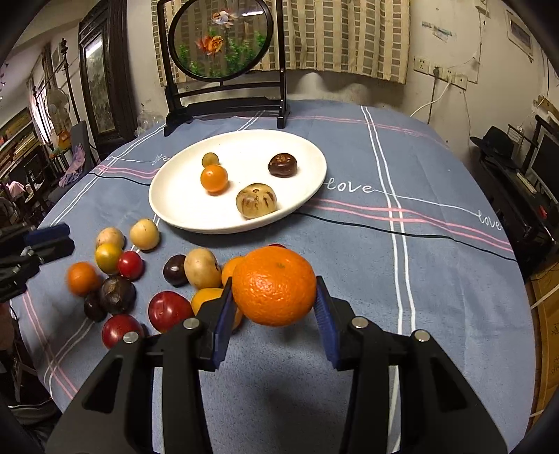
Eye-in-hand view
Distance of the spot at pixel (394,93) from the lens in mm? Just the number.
830

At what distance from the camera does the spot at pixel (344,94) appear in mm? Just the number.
938

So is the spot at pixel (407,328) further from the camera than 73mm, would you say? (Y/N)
Y.

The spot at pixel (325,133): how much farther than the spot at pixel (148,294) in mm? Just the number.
227

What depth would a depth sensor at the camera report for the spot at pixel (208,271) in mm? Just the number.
172

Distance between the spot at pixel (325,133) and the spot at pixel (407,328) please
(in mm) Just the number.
393

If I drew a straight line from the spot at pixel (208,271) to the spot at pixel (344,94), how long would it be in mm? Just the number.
1145

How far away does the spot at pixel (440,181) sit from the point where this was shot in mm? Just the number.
284

